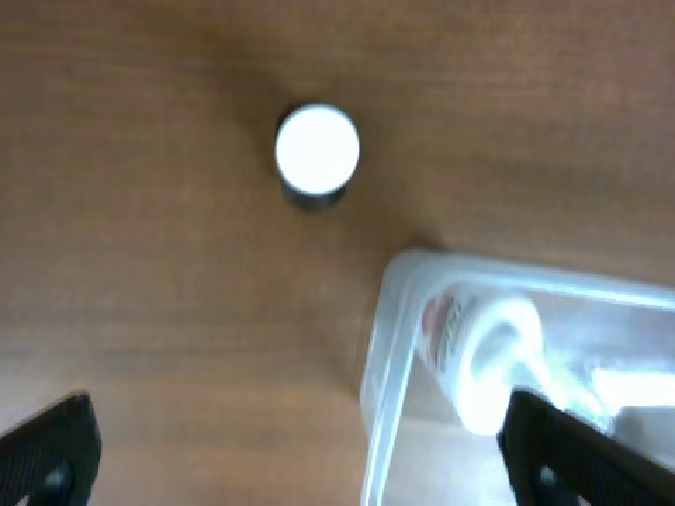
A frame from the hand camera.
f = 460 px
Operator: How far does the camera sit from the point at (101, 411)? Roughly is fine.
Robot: 11 inches
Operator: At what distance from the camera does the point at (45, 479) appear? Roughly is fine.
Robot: 3 inches
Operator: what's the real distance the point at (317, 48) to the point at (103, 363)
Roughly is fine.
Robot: 9 inches
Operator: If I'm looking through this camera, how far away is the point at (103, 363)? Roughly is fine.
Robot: 11 inches
